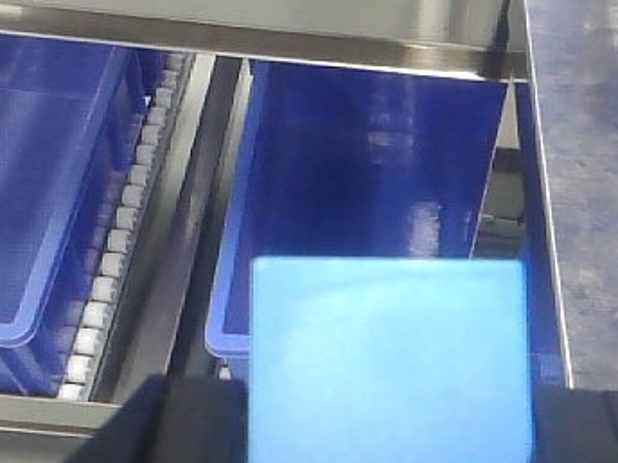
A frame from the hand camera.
Pixel <388, 196> closer than 160 centimetres to the lens?
yep

Give me the range from the camera to pixel <61, 273>. Give it in cm. Roughly is fine. Write numbers in words.
ninety centimetres

Estimate how far from the lens pixel <606, 259> is. Give it in cm. Roughly is fine. Write numbers in words.
thirty-seven centimetres

Note to self: check how much farther pixel <171, 142> is from the camera than the blue block seen at <390, 402>. Give it in cm. Roughly is fine. Write numbers in words.
one hundred fifteen centimetres

